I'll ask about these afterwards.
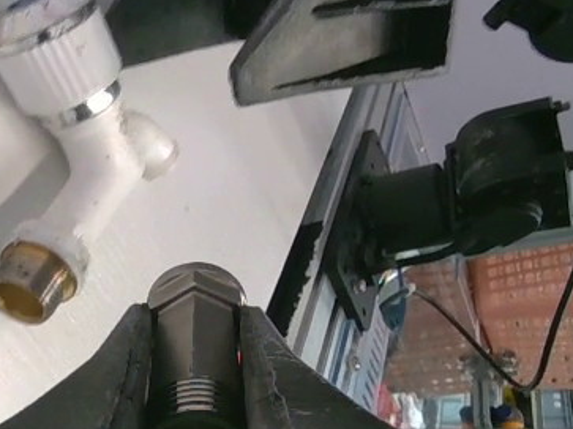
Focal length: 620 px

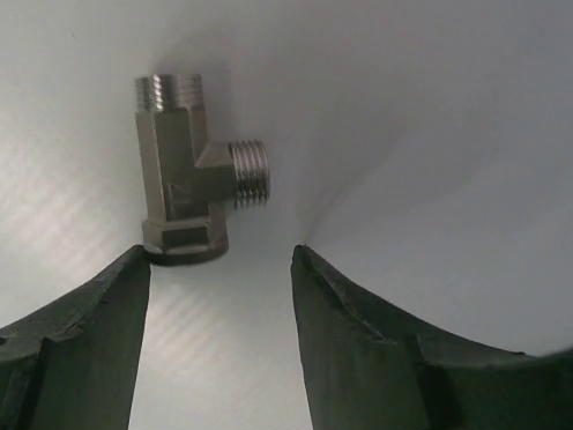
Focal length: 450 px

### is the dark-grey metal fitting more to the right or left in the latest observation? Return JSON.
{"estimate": "left"}

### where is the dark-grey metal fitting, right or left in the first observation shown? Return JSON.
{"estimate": "left"}

